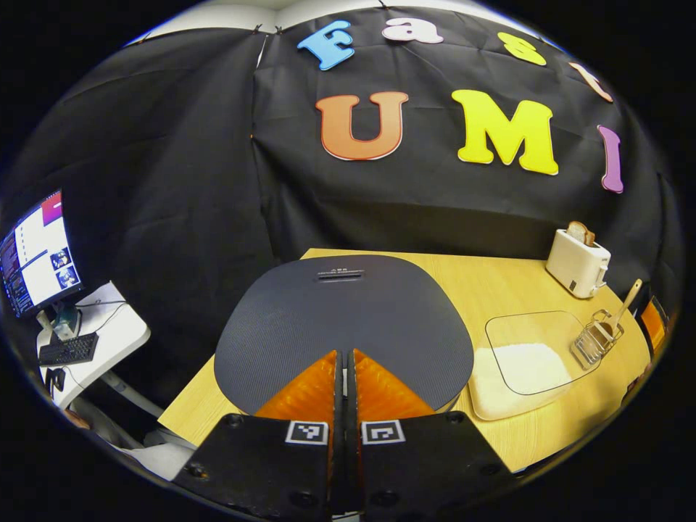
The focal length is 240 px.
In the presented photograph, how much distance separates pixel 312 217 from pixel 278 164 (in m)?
0.261

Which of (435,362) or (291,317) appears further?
(291,317)

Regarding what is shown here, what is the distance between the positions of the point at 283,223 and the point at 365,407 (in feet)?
2.812

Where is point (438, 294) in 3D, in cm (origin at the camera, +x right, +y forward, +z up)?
(8.2, 19.5, -3.4)

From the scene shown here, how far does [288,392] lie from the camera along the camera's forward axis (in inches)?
3.77

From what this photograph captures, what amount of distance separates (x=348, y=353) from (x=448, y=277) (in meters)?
0.503

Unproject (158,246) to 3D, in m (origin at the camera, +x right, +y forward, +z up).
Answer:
(-0.635, 0.579, 0.056)

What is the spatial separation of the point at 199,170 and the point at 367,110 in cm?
60.8

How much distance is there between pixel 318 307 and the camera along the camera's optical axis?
0.625ft

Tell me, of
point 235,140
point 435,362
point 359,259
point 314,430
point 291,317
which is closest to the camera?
point 314,430

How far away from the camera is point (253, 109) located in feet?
2.202

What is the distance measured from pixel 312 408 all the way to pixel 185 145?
870 mm

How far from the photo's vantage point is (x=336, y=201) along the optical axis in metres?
0.742

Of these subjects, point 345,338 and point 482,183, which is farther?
point 482,183

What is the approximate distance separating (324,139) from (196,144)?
17.78 inches

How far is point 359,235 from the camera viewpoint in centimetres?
77.6

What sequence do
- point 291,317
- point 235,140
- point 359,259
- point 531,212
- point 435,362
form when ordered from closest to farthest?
point 435,362 → point 291,317 → point 359,259 → point 531,212 → point 235,140

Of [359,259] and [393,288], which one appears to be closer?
[393,288]

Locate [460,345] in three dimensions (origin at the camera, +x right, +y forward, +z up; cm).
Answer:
(8.2, 14.5, -7.0)

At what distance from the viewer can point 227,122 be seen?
61.6 cm

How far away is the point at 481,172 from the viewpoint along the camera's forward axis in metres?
0.542

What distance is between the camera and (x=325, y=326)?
0.561 ft

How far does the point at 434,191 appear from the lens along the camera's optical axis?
2.036 feet
